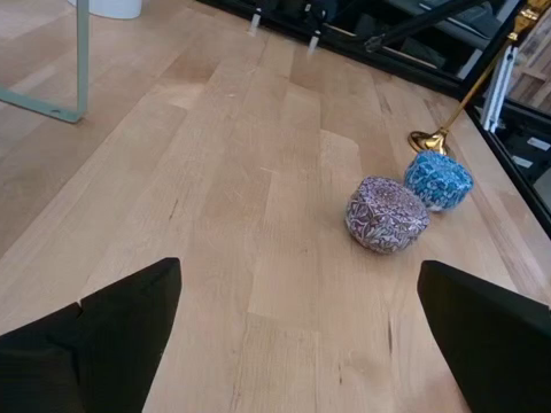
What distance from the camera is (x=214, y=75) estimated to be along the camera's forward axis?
17.96 inches

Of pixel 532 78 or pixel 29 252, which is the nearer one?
pixel 29 252

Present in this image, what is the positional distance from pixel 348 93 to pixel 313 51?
14.7 cm

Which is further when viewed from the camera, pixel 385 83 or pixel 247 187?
pixel 385 83

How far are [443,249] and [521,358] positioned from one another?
0.303m

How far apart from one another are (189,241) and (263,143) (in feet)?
0.519

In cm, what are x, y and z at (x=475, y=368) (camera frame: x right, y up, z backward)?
(4.4, -3.6, -8.2)

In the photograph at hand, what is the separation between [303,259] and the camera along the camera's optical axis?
27.9 centimetres

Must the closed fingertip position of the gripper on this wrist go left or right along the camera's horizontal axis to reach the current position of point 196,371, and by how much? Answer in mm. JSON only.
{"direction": "left", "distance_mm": 48}

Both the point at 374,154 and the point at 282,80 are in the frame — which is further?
the point at 282,80

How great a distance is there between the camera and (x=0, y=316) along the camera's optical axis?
0.587ft

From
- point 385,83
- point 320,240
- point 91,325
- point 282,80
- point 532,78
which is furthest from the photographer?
point 532,78

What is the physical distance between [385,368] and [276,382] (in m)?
0.075

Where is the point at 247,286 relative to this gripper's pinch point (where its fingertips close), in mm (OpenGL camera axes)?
(-25, -32, -135)

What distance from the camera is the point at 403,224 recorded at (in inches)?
11.44

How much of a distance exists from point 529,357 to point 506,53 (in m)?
0.748

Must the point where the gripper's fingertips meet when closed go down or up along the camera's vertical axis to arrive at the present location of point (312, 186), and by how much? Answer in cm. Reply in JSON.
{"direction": "up", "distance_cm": 3.9}

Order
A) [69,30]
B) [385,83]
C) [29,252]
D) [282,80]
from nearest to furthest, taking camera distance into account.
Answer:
[29,252]
[69,30]
[282,80]
[385,83]

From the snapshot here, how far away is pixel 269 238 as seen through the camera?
0.284 metres

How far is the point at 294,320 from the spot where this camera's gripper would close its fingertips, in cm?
13.8

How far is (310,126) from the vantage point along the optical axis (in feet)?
1.443

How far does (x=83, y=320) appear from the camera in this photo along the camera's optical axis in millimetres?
65

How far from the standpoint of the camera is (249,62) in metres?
0.525

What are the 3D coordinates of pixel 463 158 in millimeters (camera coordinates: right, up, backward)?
(263, 67, -528)

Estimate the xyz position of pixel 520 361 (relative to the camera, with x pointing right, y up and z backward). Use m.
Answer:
(0.046, -0.029, -0.070)

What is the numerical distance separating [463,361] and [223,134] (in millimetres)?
314

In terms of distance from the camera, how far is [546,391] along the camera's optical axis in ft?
0.212
